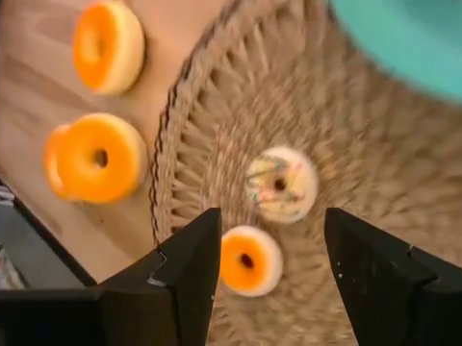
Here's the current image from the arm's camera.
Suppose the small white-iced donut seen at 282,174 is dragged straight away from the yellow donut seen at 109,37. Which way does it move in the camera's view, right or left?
right
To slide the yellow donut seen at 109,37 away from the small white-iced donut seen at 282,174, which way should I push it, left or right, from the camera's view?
left
